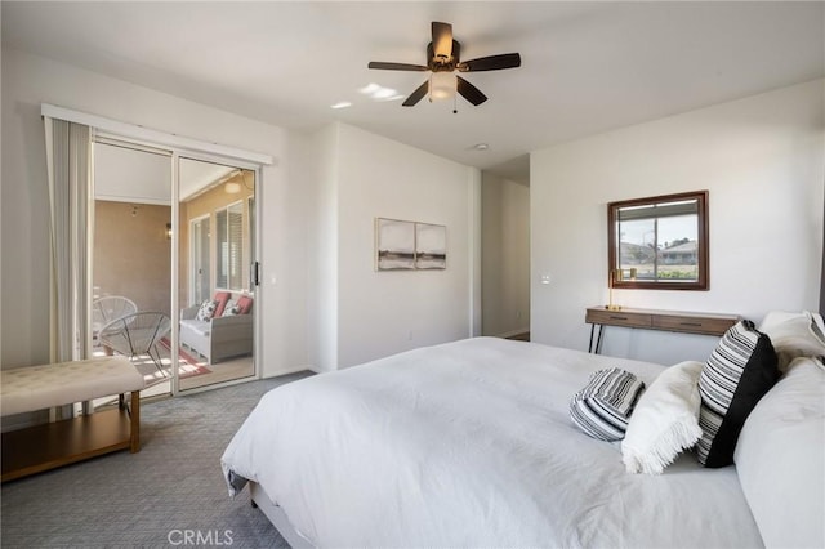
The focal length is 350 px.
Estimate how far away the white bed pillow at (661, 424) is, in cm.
97.3
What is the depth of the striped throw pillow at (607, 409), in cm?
119.8
